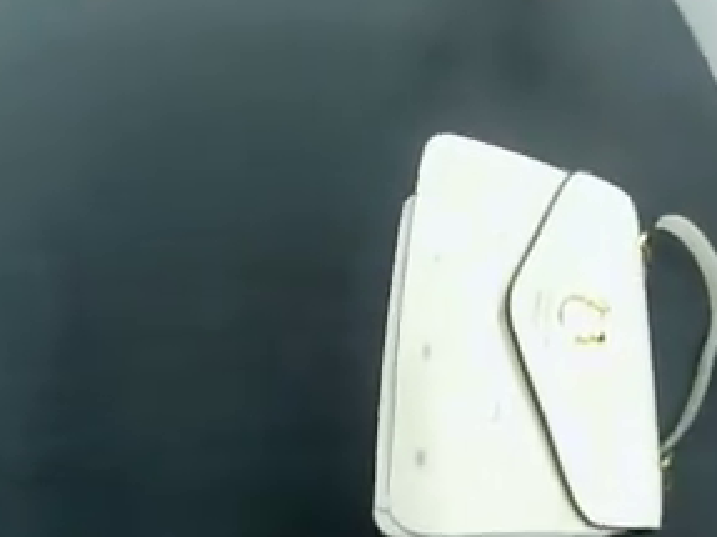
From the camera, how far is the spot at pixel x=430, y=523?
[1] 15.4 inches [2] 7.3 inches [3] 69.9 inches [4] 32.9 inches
2
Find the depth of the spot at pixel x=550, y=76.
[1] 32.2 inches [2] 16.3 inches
2
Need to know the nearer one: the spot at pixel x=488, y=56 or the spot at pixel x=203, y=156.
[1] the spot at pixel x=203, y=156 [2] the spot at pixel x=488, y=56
1
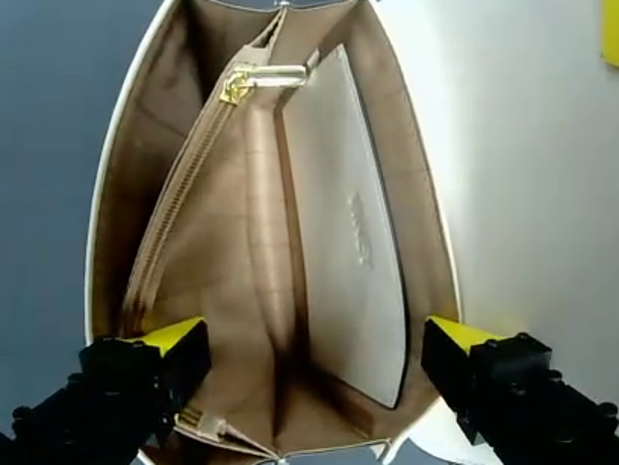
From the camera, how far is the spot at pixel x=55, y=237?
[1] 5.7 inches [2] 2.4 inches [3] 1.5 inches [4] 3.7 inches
1
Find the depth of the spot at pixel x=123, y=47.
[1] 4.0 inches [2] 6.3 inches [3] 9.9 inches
2
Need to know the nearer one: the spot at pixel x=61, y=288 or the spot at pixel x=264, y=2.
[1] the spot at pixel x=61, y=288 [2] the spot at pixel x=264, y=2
1
